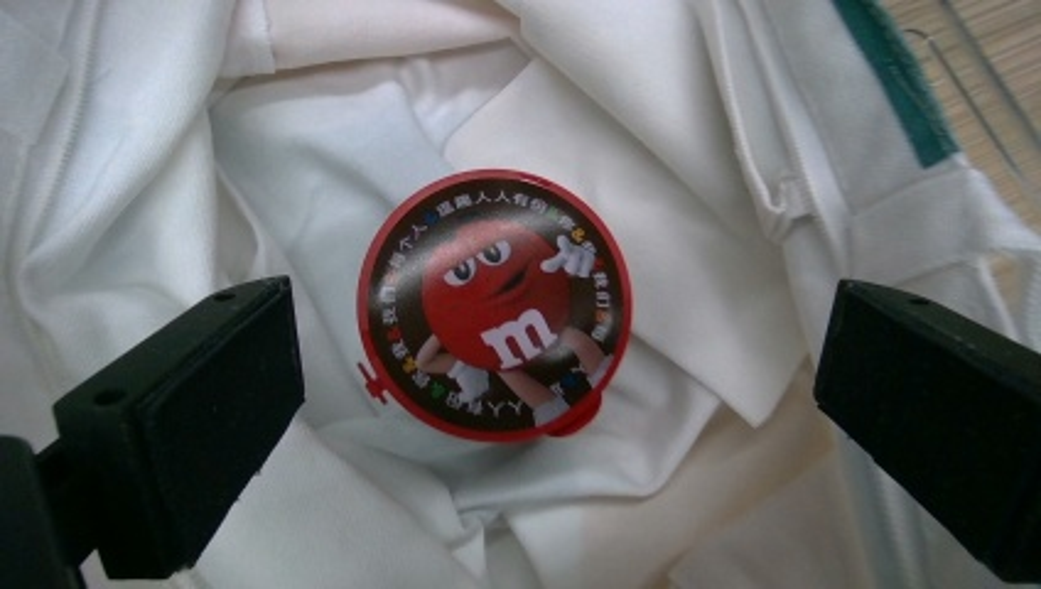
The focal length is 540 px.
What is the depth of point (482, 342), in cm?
12.0
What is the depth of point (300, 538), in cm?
12.3
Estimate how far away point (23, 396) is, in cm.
12.2
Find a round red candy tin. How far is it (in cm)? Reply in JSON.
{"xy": [492, 288], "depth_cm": 12.2}
